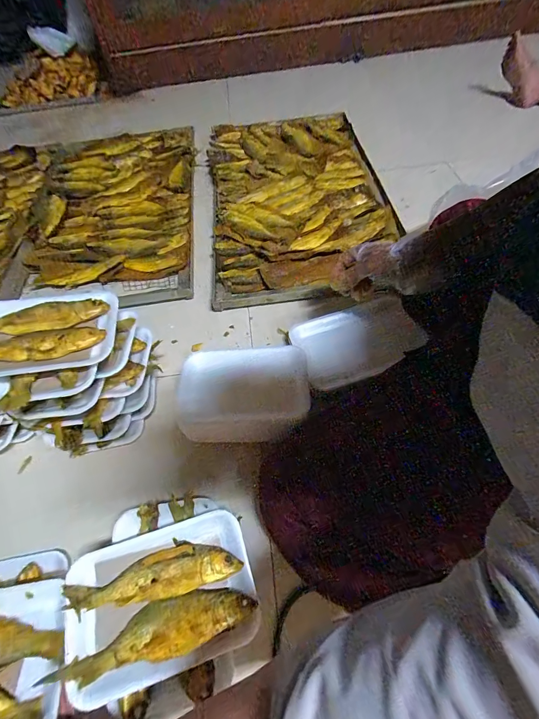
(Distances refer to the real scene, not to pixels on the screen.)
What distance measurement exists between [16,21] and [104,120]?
22.68 inches

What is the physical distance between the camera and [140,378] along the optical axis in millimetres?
498

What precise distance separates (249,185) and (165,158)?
1.075 feet

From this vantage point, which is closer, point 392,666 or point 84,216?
point 392,666

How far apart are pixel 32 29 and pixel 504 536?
2.226m

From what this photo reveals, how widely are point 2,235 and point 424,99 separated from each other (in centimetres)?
144.3

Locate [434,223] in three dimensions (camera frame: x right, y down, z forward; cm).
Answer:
(22.3, -18.4, 46.5)

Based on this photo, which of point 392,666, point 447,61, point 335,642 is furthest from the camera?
point 447,61

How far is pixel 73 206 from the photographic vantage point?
3.015 feet

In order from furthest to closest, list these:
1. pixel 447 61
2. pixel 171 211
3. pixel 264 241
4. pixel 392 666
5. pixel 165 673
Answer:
1. pixel 447 61
2. pixel 171 211
3. pixel 264 241
4. pixel 165 673
5. pixel 392 666

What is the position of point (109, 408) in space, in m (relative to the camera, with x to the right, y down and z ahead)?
(-0.225, 0.068, 0.483)

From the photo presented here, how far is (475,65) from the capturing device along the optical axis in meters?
1.149

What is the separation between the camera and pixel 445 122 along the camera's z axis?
125.1 centimetres

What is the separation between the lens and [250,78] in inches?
57.80

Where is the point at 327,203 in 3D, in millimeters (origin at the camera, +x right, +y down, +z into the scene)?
(143, -382, 841)

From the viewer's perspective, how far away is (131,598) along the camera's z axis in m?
0.361

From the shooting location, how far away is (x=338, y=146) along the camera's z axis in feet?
3.297

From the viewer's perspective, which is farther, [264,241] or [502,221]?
[264,241]

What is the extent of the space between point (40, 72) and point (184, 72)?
1.956 ft

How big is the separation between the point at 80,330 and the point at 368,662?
0.429 metres

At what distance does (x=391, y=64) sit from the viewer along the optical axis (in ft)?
4.038

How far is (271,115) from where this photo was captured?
1.531 metres

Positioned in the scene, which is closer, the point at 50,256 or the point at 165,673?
the point at 165,673
